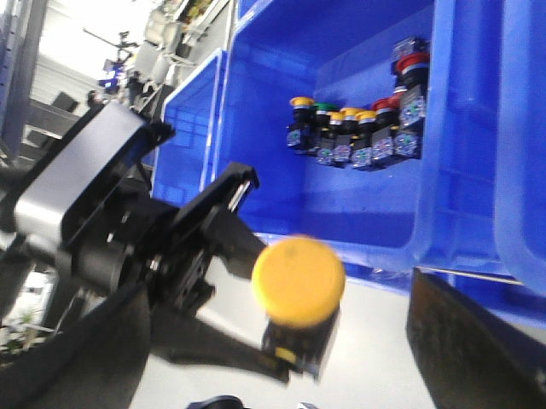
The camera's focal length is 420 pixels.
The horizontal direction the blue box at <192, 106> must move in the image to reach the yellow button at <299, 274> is right.
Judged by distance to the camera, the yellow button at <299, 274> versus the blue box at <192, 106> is closer.
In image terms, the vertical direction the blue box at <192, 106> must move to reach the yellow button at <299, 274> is down.
